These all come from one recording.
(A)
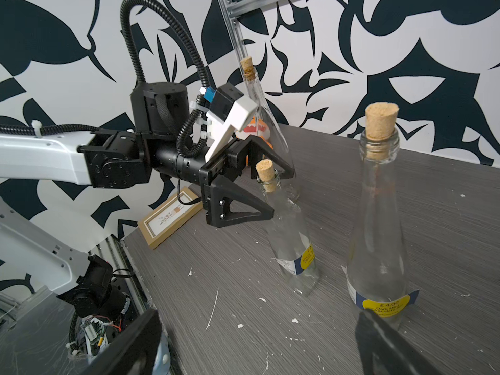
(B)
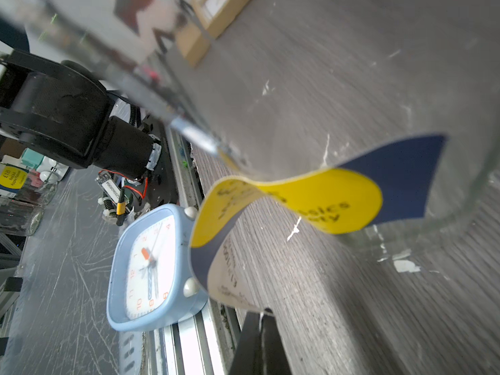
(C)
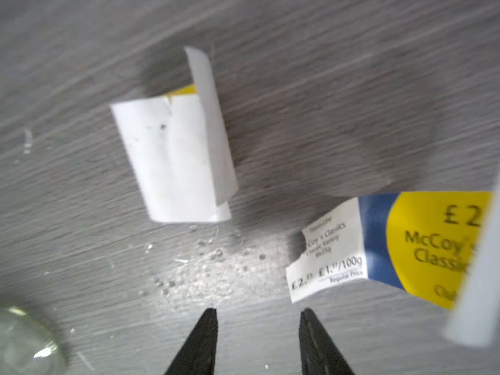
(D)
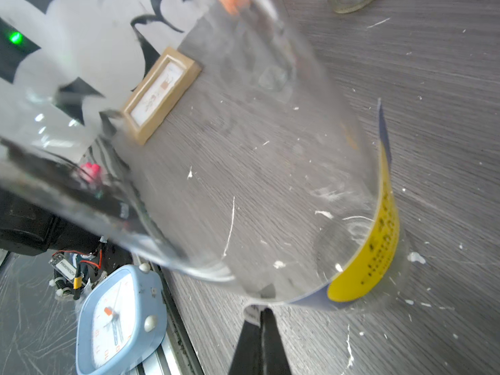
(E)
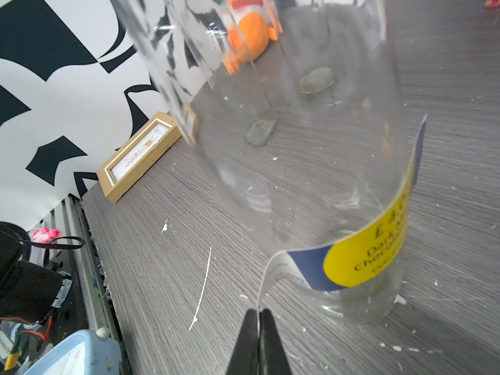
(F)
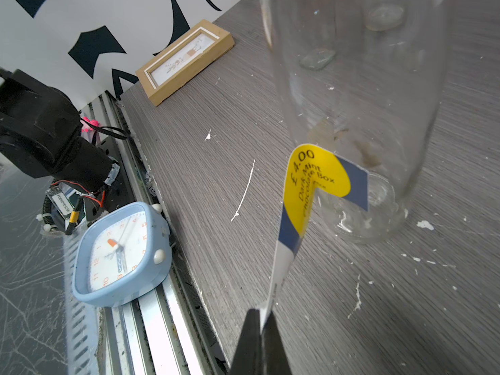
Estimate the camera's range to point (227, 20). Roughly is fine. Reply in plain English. From the lens, point (227, 20) is about 51 centimeters away.
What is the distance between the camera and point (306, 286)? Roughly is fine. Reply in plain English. Point (306, 286) has a depth from the camera of 19 centimeters.
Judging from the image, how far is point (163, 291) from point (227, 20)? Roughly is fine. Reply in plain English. The vector from point (163, 291) to point (227, 20) has a length of 52 centimeters.
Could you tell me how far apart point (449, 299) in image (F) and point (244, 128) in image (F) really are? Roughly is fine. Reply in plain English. distance from point (449, 299) in image (F) to point (244, 128) in image (F) is roughly 27 centimeters
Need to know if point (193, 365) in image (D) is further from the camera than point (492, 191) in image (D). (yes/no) Yes.
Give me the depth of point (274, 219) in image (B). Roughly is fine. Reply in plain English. Point (274, 219) in image (B) is at a depth of 17 centimeters.
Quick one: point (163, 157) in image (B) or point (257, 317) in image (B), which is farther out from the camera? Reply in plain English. Comparing how far point (257, 317) in image (B) and point (163, 157) in image (B) are from the camera, the farther is point (163, 157) in image (B).
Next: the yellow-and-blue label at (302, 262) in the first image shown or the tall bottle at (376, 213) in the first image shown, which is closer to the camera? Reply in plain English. Of the yellow-and-blue label at (302, 262) in the first image shown and the tall bottle at (376, 213) in the first image shown, the one in front from the camera's view is the tall bottle.
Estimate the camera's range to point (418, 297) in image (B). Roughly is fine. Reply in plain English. In camera coordinates, point (418, 297) in image (B) has a depth of 11 centimeters.
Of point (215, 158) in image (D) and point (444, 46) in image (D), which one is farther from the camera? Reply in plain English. Of point (444, 46) in image (D) and point (215, 158) in image (D), the camera is farther from point (215, 158) in image (D).
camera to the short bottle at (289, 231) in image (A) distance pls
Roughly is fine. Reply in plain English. Looking through the camera, the short bottle at (289, 231) in image (A) is about 33 centimeters away.
